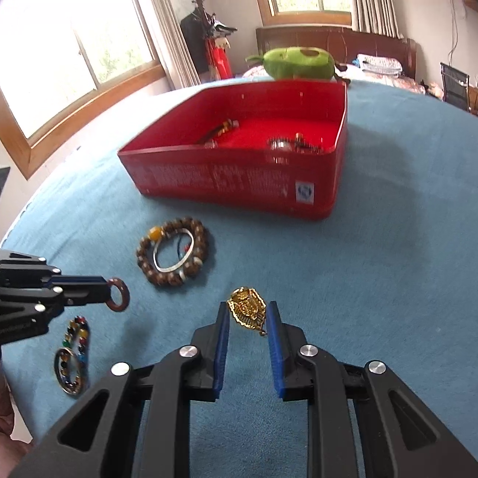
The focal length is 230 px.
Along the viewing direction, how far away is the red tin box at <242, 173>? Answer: ~182 millimetres.
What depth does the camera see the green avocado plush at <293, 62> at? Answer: ~392 millimetres.
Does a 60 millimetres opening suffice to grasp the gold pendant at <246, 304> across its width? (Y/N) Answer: Y.
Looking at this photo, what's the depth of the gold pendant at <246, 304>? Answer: ~127 millimetres.
